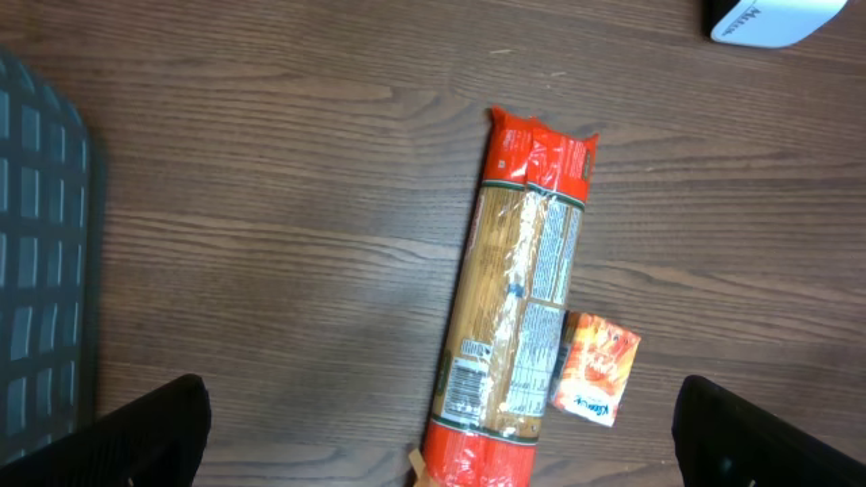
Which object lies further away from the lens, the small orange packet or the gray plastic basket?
Probably the small orange packet.
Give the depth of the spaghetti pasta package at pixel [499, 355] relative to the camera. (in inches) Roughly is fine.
Its depth is about 12 inches.
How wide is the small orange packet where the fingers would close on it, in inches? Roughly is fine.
roughly 2 inches
